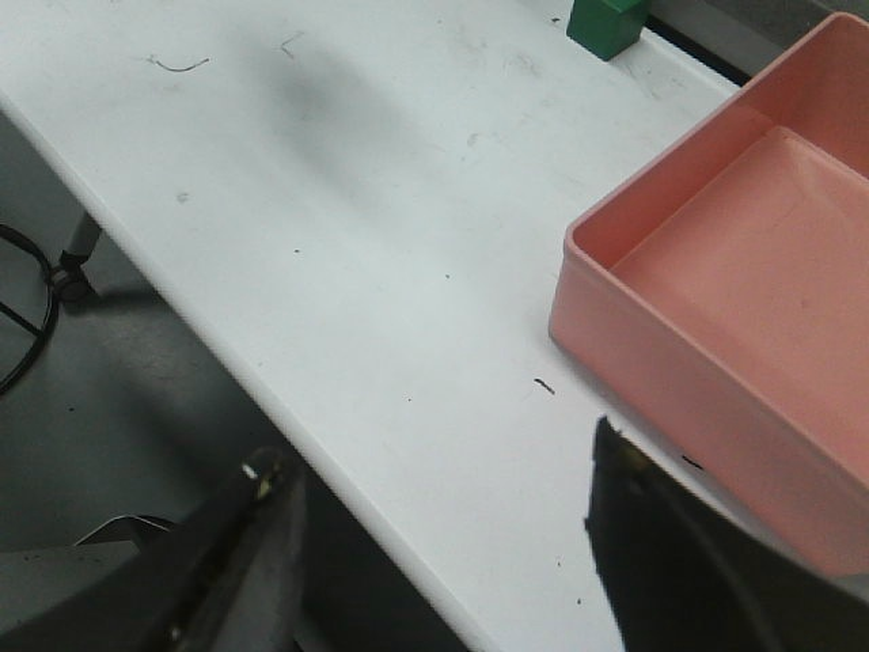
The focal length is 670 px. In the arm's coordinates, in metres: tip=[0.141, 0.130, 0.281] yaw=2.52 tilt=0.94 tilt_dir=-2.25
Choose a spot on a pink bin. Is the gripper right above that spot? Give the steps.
Pink bin: at (713, 292)
Where the gripper would land: below the image
Error right in the image ≈ 0.211 m
Error up in the image ≈ 0.226 m
Image right, in the arm's axes = (cos(yaw), sin(yaw)) = (cos(2.52), sin(2.52)) = (-0.813, 0.582)
Image up, in the arm's axes = (-sin(yaw), cos(yaw)) = (-0.582, -0.813)
Move = error right × image right + error up × image up = 0.211 × (-0.813, 0.582) + 0.226 × (-0.582, -0.813) = (-0.303, -0.061) m
Goal = tip + move = (0.141, 0.130) + (-0.303, -0.061) = (-0.162, 0.069) m
Length of the move = √((-0.303)² + (-0.061)²) = 0.309 m
Lined up (within 0.02 m)? 0.309 ≥ 0.02, so no
